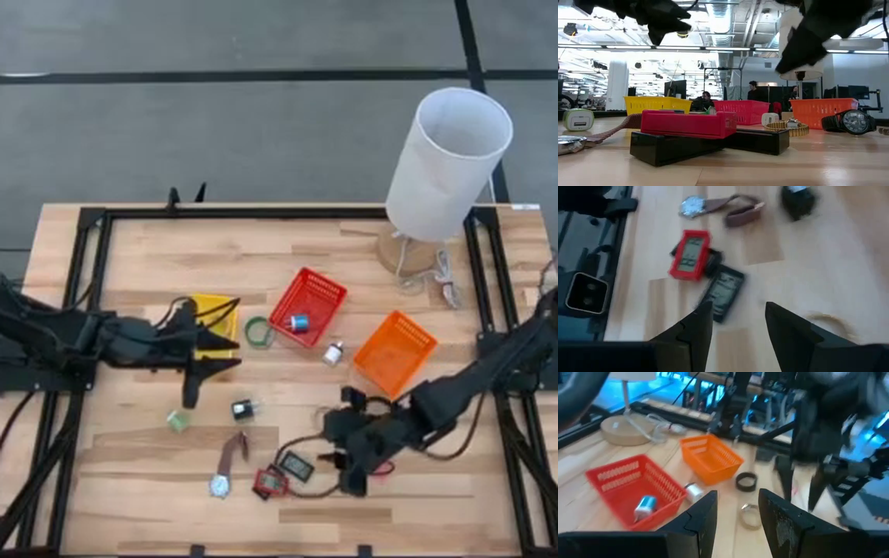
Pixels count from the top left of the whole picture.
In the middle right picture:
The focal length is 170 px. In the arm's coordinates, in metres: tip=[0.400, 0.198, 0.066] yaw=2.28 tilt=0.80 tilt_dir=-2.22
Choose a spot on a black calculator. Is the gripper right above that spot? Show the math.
Black calculator: at (723, 291)
Going straight down, the gripper lands at: (748, 325)
Gap right in the picture ≈ -0.025 m
Gap up in the picture ≈ 0.035 m
Picture right, in the arm's axes = (cos(yaw), sin(yaw)) = (cos(2.28), sin(2.28)) = (-0.651, 0.759)
Picture up, in the arm's axes = (-sin(yaw), cos(yaw)) = (-0.759, -0.651)
Move = gap right × picture right + gap up × picture up = -0.025 × (-0.651, 0.759) + 0.035 × (-0.759, -0.651) = (-0.010, -0.042) m
Target = tip + move = (0.400, 0.198) + (-0.010, -0.042) = (0.390, 0.156) m
Length of the move = √((-0.010)² + (-0.042)²) = 0.043 m
Lined up (within 0.02 m)? 0.043 ≥ 0.02, so no
